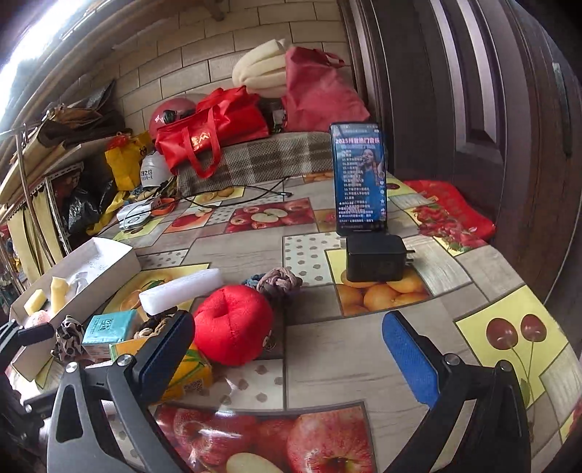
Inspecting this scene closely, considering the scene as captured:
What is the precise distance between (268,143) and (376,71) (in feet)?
1.565

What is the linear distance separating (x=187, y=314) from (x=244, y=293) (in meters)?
0.075

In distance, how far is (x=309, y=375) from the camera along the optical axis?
15.0 cm

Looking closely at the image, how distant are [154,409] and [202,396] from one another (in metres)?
0.048

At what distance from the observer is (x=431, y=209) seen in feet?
1.078

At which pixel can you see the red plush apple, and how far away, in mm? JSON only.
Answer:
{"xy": [232, 324], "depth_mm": 146}

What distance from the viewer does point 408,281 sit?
21.8cm

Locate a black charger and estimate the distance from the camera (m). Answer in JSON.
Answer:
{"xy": [374, 258], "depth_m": 0.217}

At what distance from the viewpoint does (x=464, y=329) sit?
0.477 feet

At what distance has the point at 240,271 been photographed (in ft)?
0.916

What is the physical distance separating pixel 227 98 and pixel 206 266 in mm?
608

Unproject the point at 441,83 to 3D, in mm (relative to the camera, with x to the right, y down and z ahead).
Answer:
(491, -524, 442)

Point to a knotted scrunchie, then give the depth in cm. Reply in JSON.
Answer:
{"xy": [278, 282], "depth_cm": 20.0}

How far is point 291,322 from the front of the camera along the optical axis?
0.654 feet

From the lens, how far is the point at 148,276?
0.295 meters

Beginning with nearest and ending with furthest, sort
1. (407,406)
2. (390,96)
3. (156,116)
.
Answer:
(407,406) < (390,96) < (156,116)

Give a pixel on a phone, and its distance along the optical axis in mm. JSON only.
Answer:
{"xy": [360, 182], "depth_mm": 282}

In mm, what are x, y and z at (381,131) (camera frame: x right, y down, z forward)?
(126, -157, 257)

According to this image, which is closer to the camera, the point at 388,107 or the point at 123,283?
the point at 123,283

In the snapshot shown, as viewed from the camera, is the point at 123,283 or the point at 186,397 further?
the point at 123,283

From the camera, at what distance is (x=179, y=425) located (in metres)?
0.113
